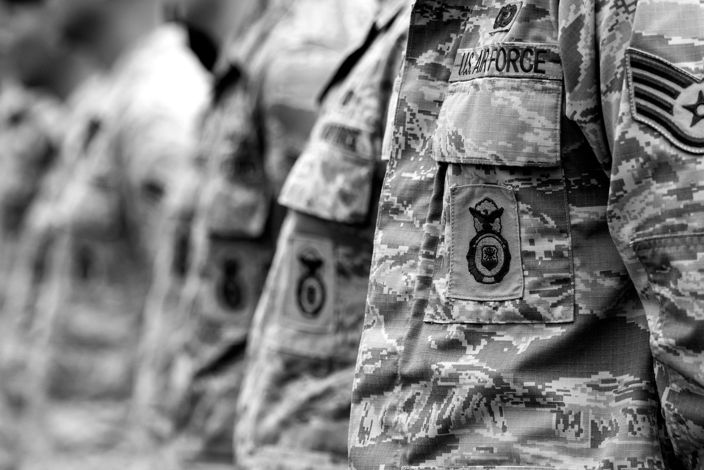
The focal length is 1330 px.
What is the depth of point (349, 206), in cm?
138.9
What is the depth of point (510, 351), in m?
1.049
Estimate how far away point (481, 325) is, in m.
1.065
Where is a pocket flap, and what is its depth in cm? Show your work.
Location: (500, 123)
Endpoints: (435, 130), (558, 117)
Span in the image = √((558 − 435)² + (130 − 117)²) = 124 px
Physical span ≈ 9.8 cm
Depth = focal length × physical span ÷ span in the image = 1330 × 9.8 ÷ 124 = 105.1 cm
